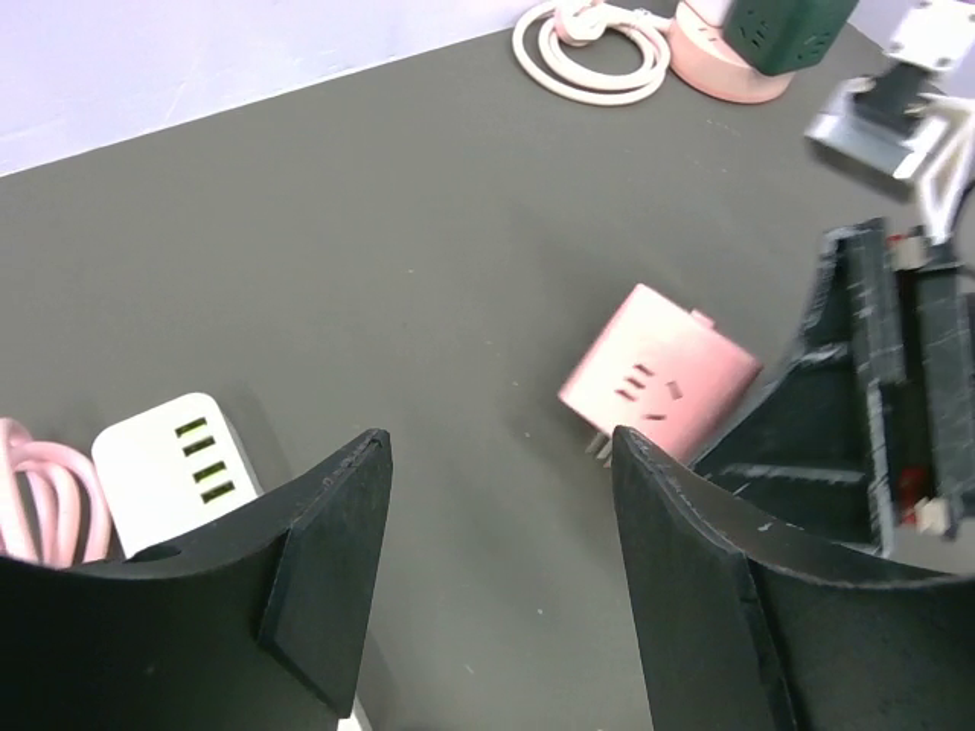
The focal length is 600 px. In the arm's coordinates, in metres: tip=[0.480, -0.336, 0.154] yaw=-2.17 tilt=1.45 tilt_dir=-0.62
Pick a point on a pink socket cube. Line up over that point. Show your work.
Pink socket cube: pixel (664, 376)
Where the gripper would land: (466, 571)
Offset right in the image ≈ 0.077 m
Offset up in the image ≈ 0.066 m
Image right, in the arm's axes = (cos(yaw), sin(yaw)) = (cos(-2.17), sin(-2.17)) = (-0.564, -0.826)
Image up, in the arm's axes = (-sin(yaw), cos(yaw)) = (0.826, -0.564)
Move = offset right · image right + offset up · image up = 0.077 · (-0.564, -0.826) + 0.066 · (0.826, -0.564) = (0.011, -0.101) m
Target = tip + move = (0.480, -0.336) + (0.011, -0.101) = (0.491, -0.437) m
Length of the move = √(0.011² + (-0.101)²) = 0.102 m
Already lined up (within 0.02 m)? 0.102 ≥ 0.02, so no
